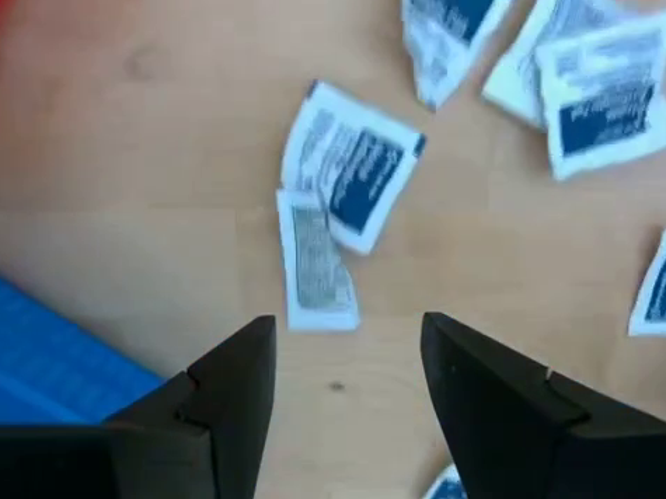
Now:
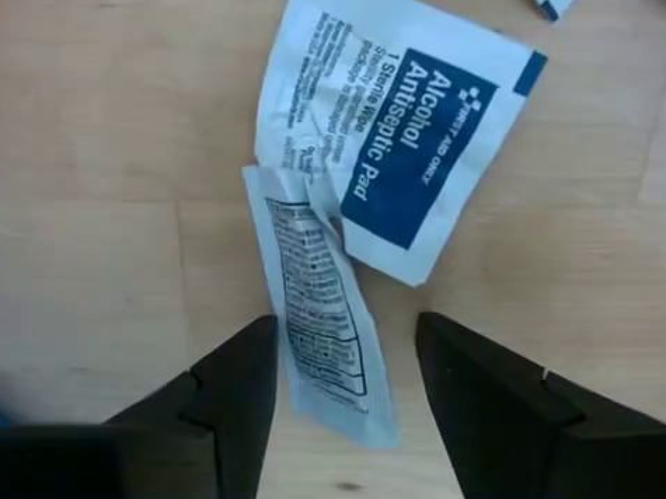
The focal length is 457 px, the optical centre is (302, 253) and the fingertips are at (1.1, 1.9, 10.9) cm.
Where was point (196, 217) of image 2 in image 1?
[246, 218]
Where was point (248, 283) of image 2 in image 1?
[274, 257]
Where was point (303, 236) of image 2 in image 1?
[309, 228]
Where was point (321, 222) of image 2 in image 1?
[319, 219]
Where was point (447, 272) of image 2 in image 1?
[384, 246]
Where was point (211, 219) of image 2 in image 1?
[254, 219]
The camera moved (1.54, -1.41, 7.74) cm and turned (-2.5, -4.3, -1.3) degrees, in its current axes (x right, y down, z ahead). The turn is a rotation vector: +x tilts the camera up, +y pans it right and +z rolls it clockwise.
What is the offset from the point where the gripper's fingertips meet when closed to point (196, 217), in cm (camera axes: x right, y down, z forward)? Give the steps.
Same point in image 1: (246, 218)
Lens distortion: small
Corrected for the turn = (246, 218) rotated by (2.5, 4.3, 1.3) degrees = (281, 197)
Parallax in x = 281 - 196 = 85 px
Pixels from centre = 281 - 302 = -21 px
Depth = (focal length · move right - pixels from centre · move ahead) / parallax = (457 · 1.54 - (-21) · 7.74) / 85 = (703.78 - (-162.54)) / 85 = 866.32 / 85 = 10.2 cm
Right of the camera = (x - centre x) · depth / focal length = (196 - 302) · 10.2 / 457 = -2.4 cm
Down from the camera = (y - centre y) · depth / focal length = (217 - 253) · 10.2 / 457 = -0.8 cm
From the fingertips = (right, down, depth) - fingertips = (-2.4, -0.8, 10.2) - (1.1, 1.9, 10.9) = (-3.5, -2.7, -0.7) cm
Would the fingertips close on that exact spot? no
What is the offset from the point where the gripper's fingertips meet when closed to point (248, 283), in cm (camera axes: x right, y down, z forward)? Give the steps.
Same point in image 1: (274, 257)
Lens distortion: small
Corrected for the turn = (274, 257) rotated by (2.5, 4.3, 1.3) degrees = (308, 237)
Parallax in x = 308 - 248 = 60 px
Pixels from centre = 308 - 302 = 6 px
Depth = (focal length · move right - pixels from centre · move ahead) / parallax = (457 · 1.54 - 6 · 7.74) / 60 = (703.78 - 46.44) / 60 = 657.34 / 60 = 11.0 cm
Right of the camera = (x - centre x) · depth / focal length = (248 - 302) · 11.0 / 457 = -1.3 cm
Down from the camera = (y - centre y) · depth / focal length = (283 - 253) · 11.0 / 457 = 0.7 cm
From the fingertips = (right, down, depth) - fingertips = (-1.3, 0.7, 11.0) - (1.1, 1.9, 10.9) = (-2.4, -1.2, 0.1) cm
Would the fingertips close on that exact spot? maybe
